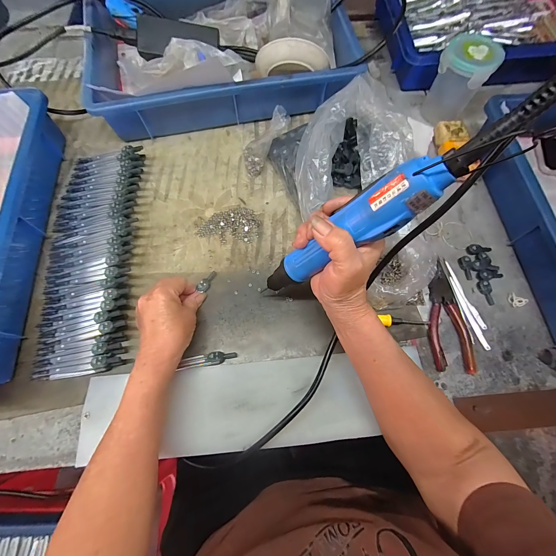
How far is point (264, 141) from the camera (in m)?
0.42
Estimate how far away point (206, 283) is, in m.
0.38
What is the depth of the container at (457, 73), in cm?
45.4
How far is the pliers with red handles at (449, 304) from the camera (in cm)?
36.4
